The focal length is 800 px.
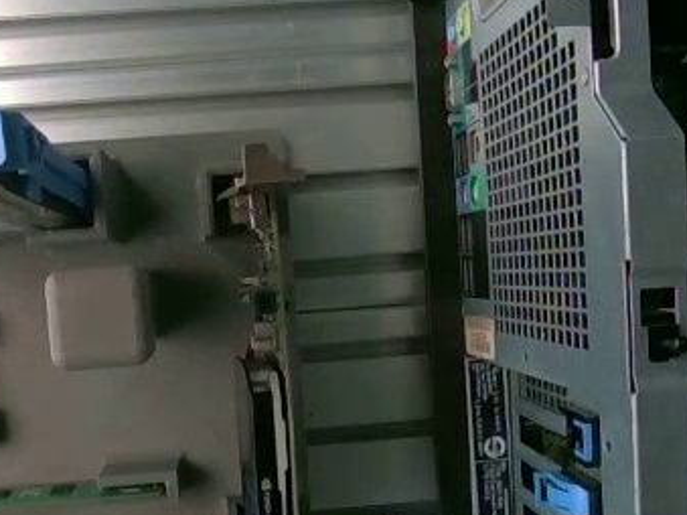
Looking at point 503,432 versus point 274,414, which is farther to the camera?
point 503,432

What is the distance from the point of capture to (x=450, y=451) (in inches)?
14.54

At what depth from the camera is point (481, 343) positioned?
345 mm

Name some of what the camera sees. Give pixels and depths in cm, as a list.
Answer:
- graphics card (266, 443): 29.1 cm

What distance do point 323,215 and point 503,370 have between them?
10.9 centimetres

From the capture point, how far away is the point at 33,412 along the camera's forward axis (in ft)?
1.145

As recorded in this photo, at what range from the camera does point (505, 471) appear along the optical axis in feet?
1.211

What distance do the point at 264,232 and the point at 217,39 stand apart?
0.123 m

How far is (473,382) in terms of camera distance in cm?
36.8

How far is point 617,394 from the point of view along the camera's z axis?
22.8cm

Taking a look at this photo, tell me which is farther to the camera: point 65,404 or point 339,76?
point 339,76

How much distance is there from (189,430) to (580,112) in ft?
0.720

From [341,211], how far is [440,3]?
101mm

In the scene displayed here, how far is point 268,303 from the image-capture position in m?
0.298

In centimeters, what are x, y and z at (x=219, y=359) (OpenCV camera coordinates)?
(-5.7, 4.7, 36.4)

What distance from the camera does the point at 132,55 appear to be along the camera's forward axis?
36.7cm

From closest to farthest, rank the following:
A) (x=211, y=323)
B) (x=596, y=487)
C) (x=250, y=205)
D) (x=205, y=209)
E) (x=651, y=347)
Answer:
(x=651, y=347)
(x=596, y=487)
(x=250, y=205)
(x=205, y=209)
(x=211, y=323)

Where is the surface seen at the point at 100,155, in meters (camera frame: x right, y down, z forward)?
(-0.100, -0.042, 0.323)
